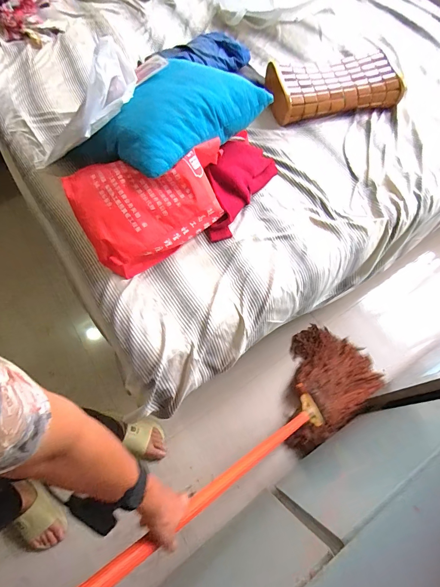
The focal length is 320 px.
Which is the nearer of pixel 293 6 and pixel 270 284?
pixel 270 284

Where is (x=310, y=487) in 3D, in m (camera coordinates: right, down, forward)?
(0.247, 0.529, 0.868)

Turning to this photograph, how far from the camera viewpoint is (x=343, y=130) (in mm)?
953

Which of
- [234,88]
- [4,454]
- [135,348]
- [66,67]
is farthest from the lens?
[66,67]

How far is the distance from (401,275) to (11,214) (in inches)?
89.24

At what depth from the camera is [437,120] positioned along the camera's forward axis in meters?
0.979

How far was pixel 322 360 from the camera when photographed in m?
1.142

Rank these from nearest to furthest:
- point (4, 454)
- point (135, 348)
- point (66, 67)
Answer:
point (4, 454), point (135, 348), point (66, 67)

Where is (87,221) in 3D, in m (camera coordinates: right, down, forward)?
(-0.294, -0.160, 0.704)

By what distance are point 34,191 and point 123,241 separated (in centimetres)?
46.5

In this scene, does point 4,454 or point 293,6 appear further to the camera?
point 293,6

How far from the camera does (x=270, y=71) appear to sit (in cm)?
97.7

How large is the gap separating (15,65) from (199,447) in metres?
1.439

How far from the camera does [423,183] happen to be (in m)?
0.869

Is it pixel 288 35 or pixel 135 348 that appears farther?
pixel 288 35

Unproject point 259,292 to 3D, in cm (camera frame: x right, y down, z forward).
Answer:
(9.0, -0.1, 71.8)

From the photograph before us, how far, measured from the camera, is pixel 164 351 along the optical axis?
65.2 cm

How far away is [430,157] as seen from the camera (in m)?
0.916

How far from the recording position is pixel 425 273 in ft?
6.651

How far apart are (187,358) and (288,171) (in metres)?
0.592

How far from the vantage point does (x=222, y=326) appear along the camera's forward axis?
703 mm

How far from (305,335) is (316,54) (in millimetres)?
939

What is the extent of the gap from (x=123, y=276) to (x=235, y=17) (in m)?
1.091
